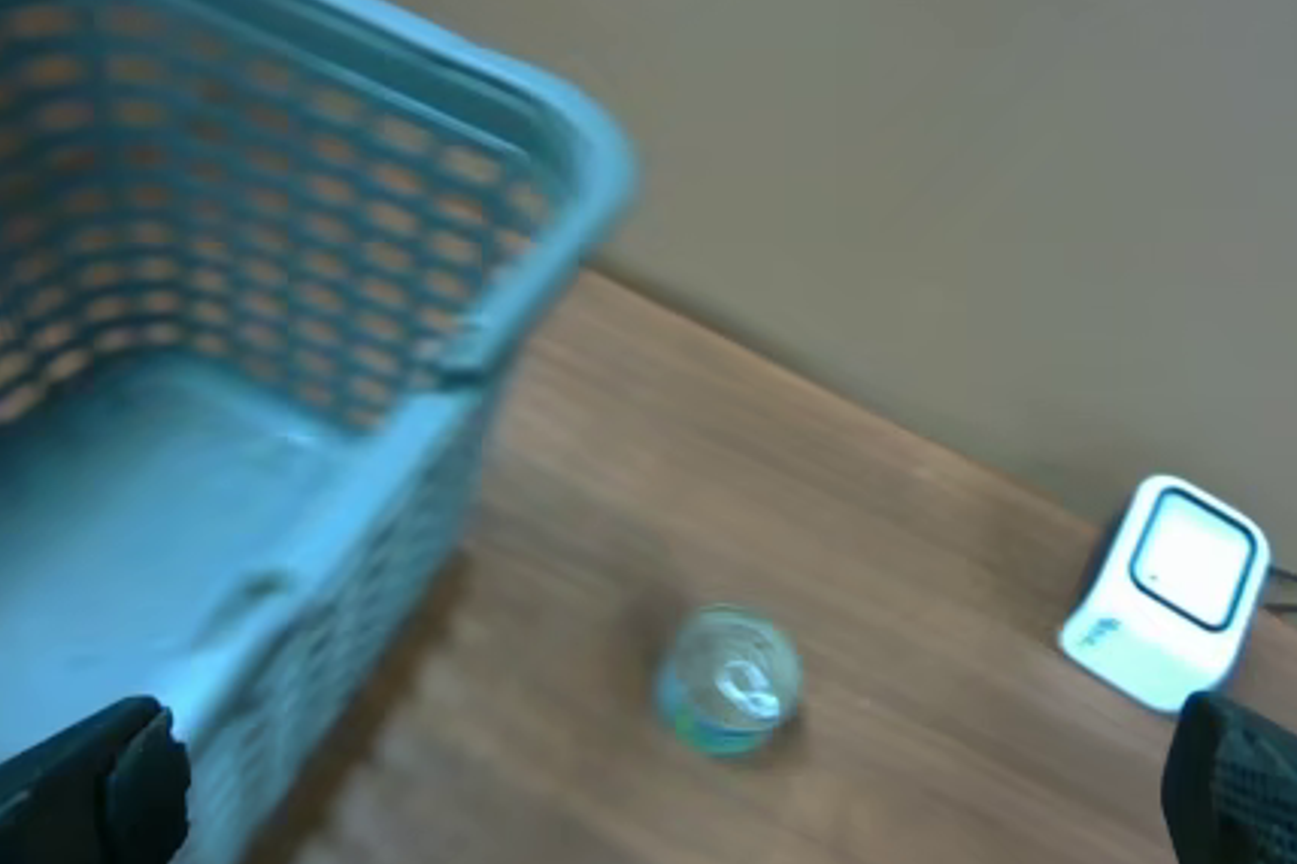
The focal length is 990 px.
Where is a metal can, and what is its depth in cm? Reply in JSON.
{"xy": [731, 671], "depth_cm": 53.4}
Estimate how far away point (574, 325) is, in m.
0.735
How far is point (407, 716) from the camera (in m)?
0.504
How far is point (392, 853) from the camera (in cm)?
45.8
